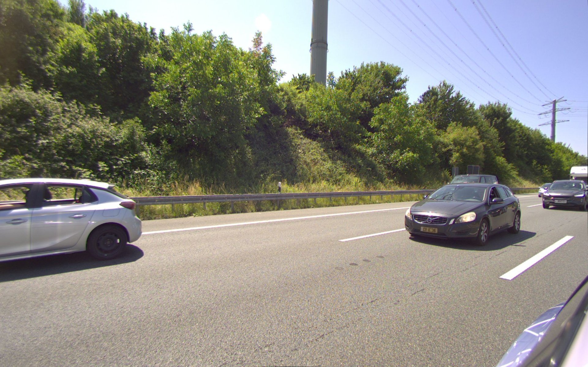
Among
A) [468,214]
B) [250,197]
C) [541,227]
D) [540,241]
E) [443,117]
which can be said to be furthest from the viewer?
[443,117]

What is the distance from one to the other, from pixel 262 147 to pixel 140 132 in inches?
367

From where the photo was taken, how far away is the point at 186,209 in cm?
1243

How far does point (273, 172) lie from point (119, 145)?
9286 millimetres

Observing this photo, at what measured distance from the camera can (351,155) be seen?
29.1 metres

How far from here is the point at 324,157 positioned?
25.0 metres

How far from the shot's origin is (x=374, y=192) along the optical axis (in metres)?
20.9

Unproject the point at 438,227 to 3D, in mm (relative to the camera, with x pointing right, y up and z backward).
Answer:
(3465, -1065, -7120)

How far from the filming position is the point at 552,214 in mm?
13598

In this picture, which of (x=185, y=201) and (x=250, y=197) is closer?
(x=185, y=201)

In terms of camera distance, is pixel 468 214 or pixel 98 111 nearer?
pixel 468 214

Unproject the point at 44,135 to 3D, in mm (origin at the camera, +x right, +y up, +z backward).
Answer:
(-10722, 1893, -13301)

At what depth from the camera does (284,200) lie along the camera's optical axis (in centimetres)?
1603

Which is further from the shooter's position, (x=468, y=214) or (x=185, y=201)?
(x=185, y=201)

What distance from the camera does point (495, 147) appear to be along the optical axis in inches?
2279

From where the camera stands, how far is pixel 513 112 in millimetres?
65754

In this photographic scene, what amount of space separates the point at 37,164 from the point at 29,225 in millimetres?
9478

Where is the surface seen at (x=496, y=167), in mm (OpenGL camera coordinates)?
(39410, 2292, -58097)

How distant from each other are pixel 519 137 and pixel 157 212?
80.2m

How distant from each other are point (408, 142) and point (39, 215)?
29.3m

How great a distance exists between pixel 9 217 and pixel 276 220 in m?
7.46

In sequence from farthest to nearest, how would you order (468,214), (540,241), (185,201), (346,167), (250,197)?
(346,167)
(250,197)
(185,201)
(540,241)
(468,214)

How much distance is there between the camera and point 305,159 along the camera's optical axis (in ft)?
75.4
